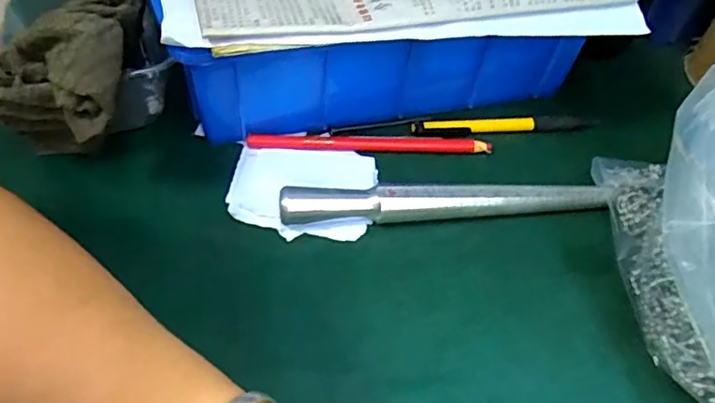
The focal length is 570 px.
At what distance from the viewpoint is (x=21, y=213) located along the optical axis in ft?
0.846

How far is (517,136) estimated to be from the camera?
406 mm

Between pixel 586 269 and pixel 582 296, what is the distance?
0.065 ft

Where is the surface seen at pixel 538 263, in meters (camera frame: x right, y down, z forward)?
(0.110, 0.038, 0.346)

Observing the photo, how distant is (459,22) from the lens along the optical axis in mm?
327

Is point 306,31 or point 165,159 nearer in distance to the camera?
point 306,31

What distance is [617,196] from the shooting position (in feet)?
1.197

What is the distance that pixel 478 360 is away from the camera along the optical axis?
30.7 centimetres

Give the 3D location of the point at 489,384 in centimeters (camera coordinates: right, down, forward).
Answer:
(7.0, 9.6, 29.9)

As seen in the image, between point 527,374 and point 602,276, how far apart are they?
0.274 ft

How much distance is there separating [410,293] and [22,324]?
192mm

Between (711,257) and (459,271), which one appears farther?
(459,271)

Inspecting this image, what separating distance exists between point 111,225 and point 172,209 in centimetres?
3.5

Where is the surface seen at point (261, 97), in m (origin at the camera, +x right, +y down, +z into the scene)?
(-0.061, -0.066, 0.360)

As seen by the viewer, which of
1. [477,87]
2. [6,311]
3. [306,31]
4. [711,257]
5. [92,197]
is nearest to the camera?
[6,311]

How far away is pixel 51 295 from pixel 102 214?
0.400 ft

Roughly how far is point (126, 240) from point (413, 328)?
0.172m

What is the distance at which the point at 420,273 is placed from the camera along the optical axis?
334 mm

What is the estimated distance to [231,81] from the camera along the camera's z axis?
334 millimetres

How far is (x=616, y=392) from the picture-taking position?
0.301 metres

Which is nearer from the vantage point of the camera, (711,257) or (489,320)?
(711,257)

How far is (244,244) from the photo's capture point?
338mm

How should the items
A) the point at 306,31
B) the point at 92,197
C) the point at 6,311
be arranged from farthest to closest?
the point at 92,197
the point at 306,31
the point at 6,311
